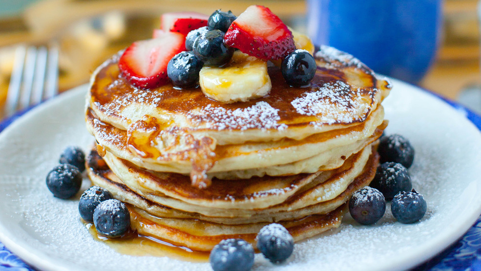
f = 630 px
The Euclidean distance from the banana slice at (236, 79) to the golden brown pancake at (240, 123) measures 1.8 cm.
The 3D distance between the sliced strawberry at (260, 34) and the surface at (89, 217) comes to 10.1 cm.
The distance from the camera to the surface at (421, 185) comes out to 27.5 cm.
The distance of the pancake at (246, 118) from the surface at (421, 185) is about 9.1 cm.
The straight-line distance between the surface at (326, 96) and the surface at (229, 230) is 6.6 cm.
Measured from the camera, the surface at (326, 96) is 25.3 cm away.
